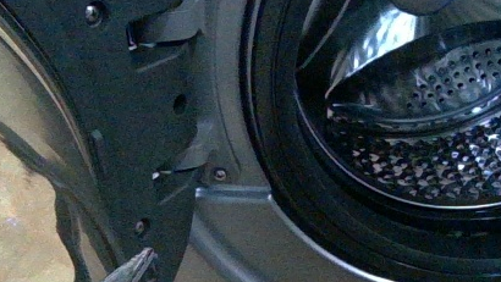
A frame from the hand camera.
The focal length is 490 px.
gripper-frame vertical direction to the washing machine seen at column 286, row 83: Down.
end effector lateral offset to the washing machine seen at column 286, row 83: Left 2.5 cm.
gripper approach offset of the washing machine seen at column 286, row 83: 23.9 cm.
